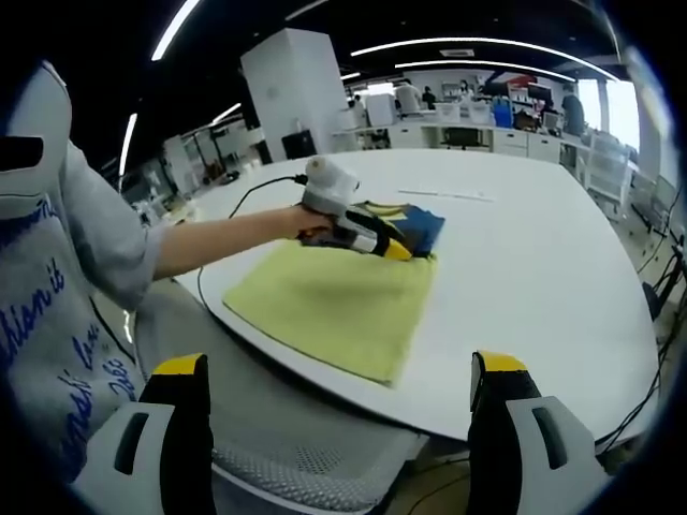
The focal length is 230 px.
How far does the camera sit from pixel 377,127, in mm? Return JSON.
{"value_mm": 2291}

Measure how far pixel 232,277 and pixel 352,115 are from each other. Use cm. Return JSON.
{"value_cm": 260.5}

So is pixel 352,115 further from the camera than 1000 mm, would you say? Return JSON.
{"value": true}

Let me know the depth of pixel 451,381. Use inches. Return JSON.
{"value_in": 8.4}

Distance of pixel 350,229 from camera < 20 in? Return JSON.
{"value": true}

